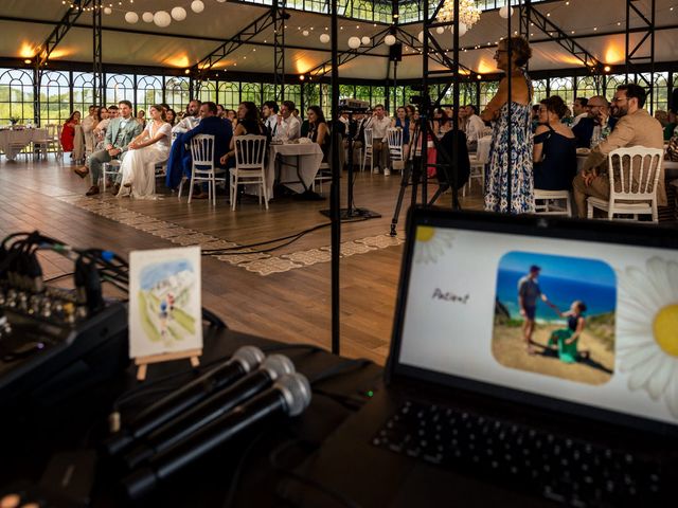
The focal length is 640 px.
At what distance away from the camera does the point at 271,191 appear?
25.7ft

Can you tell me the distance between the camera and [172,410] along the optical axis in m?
0.71

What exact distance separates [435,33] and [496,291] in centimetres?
1773

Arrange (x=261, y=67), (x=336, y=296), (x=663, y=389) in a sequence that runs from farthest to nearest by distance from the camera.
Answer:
1. (x=261, y=67)
2. (x=336, y=296)
3. (x=663, y=389)

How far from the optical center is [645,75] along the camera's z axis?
639 inches

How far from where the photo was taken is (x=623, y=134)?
485cm

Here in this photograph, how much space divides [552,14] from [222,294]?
14663mm

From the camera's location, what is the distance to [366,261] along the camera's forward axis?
442 centimetres

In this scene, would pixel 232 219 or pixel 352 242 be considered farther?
pixel 232 219

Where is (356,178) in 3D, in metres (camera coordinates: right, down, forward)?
(0.30, -1.30, 10.99)

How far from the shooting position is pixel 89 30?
15.6m

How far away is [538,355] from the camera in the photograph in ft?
2.44

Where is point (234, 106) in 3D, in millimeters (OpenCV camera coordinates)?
(-3357, -4755, 20594)

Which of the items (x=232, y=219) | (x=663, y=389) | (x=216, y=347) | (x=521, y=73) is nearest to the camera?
(x=663, y=389)

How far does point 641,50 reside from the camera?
612 inches

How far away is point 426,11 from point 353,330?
1481 mm

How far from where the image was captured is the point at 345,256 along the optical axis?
459 cm

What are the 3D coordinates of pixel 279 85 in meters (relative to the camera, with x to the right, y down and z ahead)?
(-1.83, -5.16, 19.55)

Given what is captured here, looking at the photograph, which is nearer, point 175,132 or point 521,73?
point 521,73

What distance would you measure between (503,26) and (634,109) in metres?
12.3

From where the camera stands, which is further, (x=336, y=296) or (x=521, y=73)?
(x=521, y=73)

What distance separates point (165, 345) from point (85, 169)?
8957 mm

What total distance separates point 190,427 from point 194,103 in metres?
9.72
